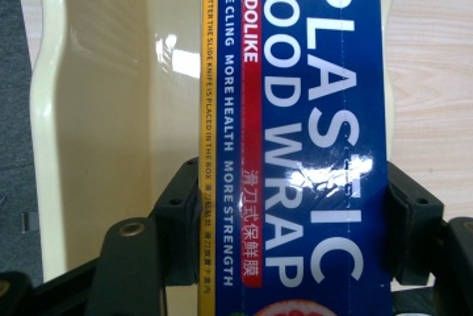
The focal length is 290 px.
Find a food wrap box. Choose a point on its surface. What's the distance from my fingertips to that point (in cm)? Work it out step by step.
Where the fingertips would meet: at (282, 174), depth ≈ 11.2 cm
Food wrap box: at (293, 178), depth ≈ 8.0 cm
Forward = object depth − fingertip depth = 8.0 − 11.2 = -3.2 cm
Right of the fingertips ≈ 0.0 cm
Down from the fingertips ≈ -0.1 cm
Straight-line distance = √(forward² + right² + down²) = √((-3.2)² + 0.0² + (-0.1)²) = 3.2 cm
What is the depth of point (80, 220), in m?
0.148
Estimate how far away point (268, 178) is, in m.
0.080
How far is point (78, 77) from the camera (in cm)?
14.5
